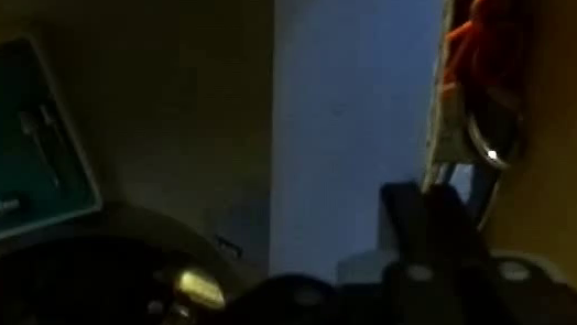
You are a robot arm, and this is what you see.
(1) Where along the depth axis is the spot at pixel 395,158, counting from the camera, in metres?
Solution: 0.170 m
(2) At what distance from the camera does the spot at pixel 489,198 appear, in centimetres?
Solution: 32.4 cm
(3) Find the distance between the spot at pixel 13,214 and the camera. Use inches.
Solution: 11.5 in
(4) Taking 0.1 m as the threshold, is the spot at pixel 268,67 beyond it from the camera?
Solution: Yep
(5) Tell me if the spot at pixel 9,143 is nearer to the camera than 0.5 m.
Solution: Yep
